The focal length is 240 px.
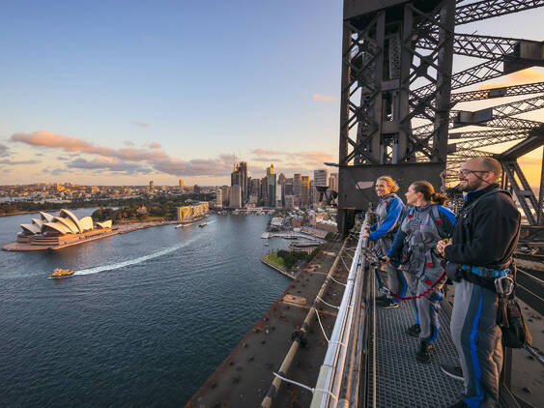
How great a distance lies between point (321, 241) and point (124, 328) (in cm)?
4429

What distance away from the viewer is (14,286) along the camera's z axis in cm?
3049

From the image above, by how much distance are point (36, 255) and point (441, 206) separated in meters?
63.1

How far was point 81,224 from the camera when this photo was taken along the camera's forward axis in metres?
56.2

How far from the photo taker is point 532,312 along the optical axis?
3874 millimetres

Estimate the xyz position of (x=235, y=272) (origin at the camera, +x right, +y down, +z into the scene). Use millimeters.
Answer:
(-5968, 10826, 37820)

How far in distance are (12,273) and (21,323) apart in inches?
720

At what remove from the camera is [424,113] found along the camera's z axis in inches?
321

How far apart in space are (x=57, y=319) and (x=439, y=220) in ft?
112

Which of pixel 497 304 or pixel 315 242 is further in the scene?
pixel 315 242

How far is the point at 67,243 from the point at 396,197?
219 feet

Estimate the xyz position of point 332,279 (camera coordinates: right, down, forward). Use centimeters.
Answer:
(107, 137, 437)

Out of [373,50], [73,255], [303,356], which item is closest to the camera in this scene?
[303,356]

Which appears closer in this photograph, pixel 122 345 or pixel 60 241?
pixel 122 345

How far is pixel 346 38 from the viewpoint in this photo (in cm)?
785

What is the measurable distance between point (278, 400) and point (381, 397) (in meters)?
1.00

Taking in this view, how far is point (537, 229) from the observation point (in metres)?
7.85

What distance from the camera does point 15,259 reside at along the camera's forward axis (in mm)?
40684

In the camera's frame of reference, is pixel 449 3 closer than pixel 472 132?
Yes

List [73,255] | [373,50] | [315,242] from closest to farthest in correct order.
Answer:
[373,50], [73,255], [315,242]

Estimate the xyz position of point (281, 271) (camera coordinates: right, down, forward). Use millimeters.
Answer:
(1339, 10613, 37972)

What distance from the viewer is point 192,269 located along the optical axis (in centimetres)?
3807

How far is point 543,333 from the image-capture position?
340cm
